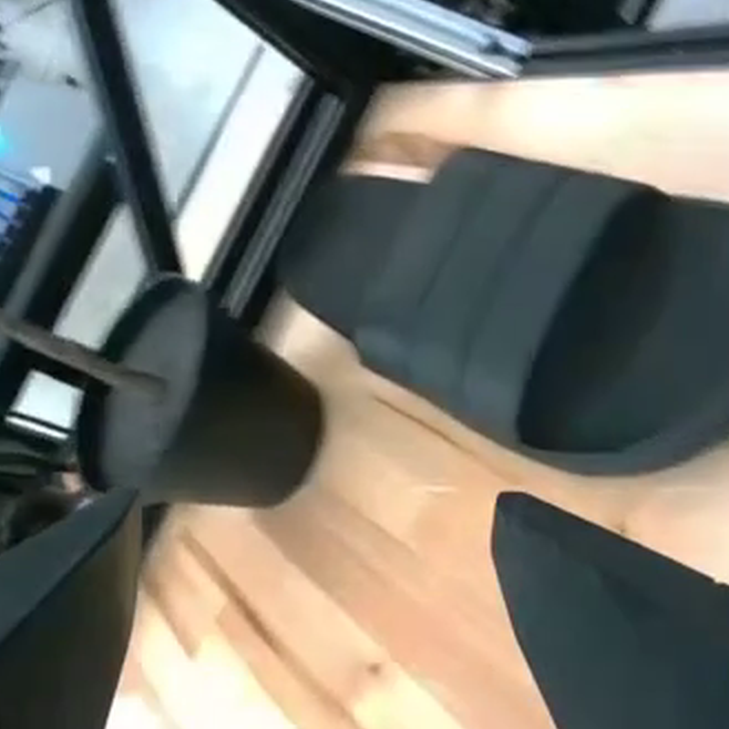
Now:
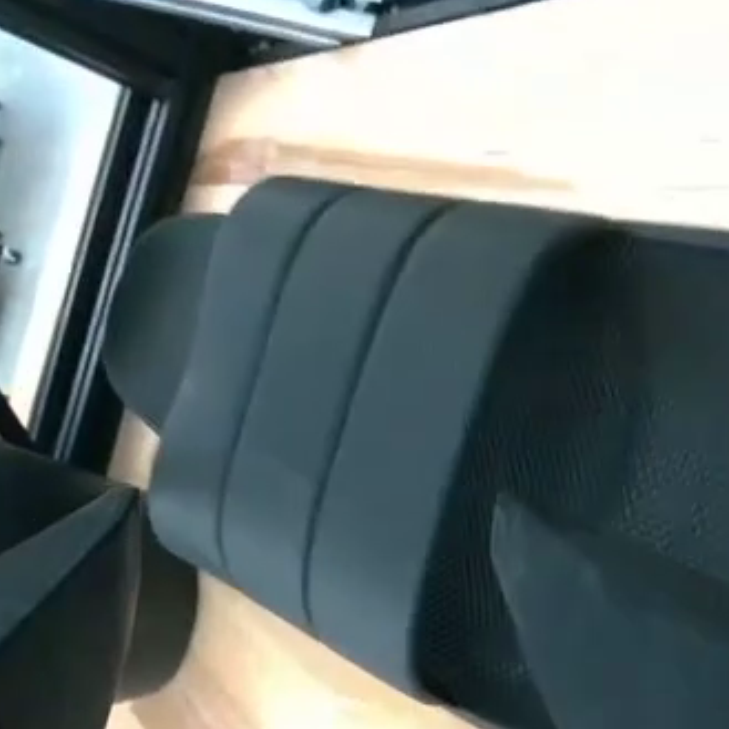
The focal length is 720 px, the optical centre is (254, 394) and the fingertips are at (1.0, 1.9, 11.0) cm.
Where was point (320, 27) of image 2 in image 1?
[480, 64]
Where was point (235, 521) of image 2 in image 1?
[416, 346]
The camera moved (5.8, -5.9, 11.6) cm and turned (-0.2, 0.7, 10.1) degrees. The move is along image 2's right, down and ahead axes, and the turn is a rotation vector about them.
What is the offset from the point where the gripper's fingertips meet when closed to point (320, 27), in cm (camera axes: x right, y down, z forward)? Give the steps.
Same point in image 1: (480, 64)
Lens distortion: small
Corrected for the turn = (480, 64) rotated by (0.2, -0.7, -10.1) degrees = (409, 28)
Shift in x = 409 − 320 = 89 px
Pixels from centre = 409 − 254 = 155 px
Depth = (focal length × move right − pixels from centre × move ahead) ÷ shift = (720 × 5.8 − 155 × 11.6) ÷ 89 = (4176 − 1798) ÷ 89 = 2378 ÷ 89 = 26.7 cm
Right of the camera = (x − centre x) × depth ÷ focal length = (320 − 254) × 26.7 ÷ 720 = 2.4 cm
Down from the camera = (y − centre y) × depth ÷ focal length = (27 − 394) × 26.7 ÷ 720 = -13.6 cm
From the fingertips = (right, down, depth) − fingertips = (2.4, -13.6, 26.7) − (1.0, 1.9, 11.0) = (1.4, -15.5, 15.7) cm
If I closed now, would that point be between the fingertips? no
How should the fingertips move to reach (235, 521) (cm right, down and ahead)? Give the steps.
Same point in image 1: (416, 346)
Lens distortion: small
Corrected for the turn = (416, 346) rotated by (0.2, -0.7, -10.1) degrees = (396, 317)
Shift in y = 317 − 521 = -204 px
Pixels from centre = 317 − 394 = -77 px
Depth = (focal length × move down − pixels from centre × move ahead) ÷ shift = (720 × (-5.9) − (-77) × 11.6) ÷ (-204) = (-4248 − (-893.2)) ÷ (-204) = -3354.8 ÷ (-204) = 16.4 cm
Right of the camera = (x − centre x) × depth ÷ focal length = (235 − 254) × 16.4 ÷ 720 = -0.4 cm
Down from the camera = (y − centre y) × depth ÷ focal length = (521 − 394) × 16.4 ÷ 720 = 2.9 cm
From the fingertips = (right, down, depth) − fingertips = (-0.4, 2.9, 16.4) − (1.0, 1.9, 11.0) = (-1.4, 1.0, 5.4) cm
If I closed now, would that point be between the fingertips? no
